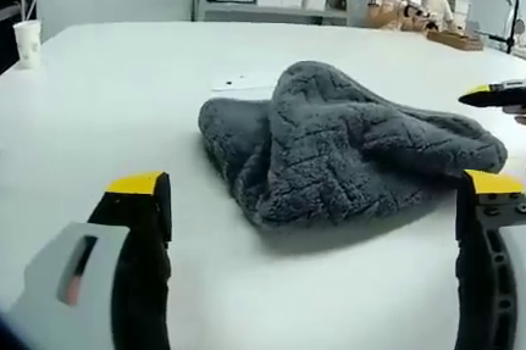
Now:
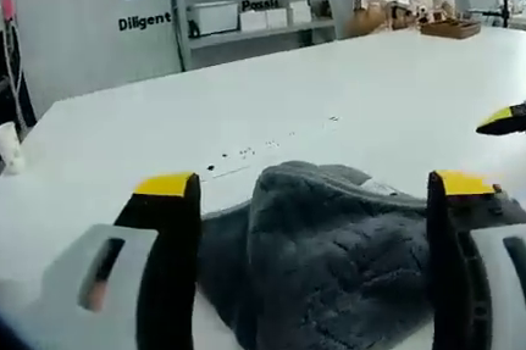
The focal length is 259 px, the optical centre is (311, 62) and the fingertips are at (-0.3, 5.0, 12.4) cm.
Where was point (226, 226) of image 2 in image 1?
[244, 109]
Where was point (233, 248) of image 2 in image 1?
[252, 123]
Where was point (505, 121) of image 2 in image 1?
[483, 94]
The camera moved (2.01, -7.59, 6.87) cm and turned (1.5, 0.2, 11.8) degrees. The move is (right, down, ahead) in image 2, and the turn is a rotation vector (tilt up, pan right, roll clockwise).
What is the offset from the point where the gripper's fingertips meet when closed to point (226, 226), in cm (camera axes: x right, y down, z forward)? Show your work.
In image 1: (244, 109)
Lens distortion: too large to triangulate
Depth ≈ 18.3 cm
Right of the camera ≈ -7.4 cm
Down from the camera ≈ 14.3 cm
Offset = (right, down, depth) - fingertips = (-7.4, 14.3, 18.3) - (-0.3, 5.0, 12.4) = (-7.1, 9.3, 5.9) cm
Would closing now pinch that exact spot? no
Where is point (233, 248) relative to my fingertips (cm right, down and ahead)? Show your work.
In image 1: (252, 123)
Lens distortion: too large to triangulate
Depth ≈ 16.1 cm
Right of the camera ≈ -6.2 cm
Down from the camera ≈ 14.9 cm
Offset = (right, down, depth) - fingertips = (-6.2, 14.9, 16.1) - (-0.3, 5.0, 12.4) = (-5.9, 9.9, 3.7) cm
Would closing now pinch that exact spot? no
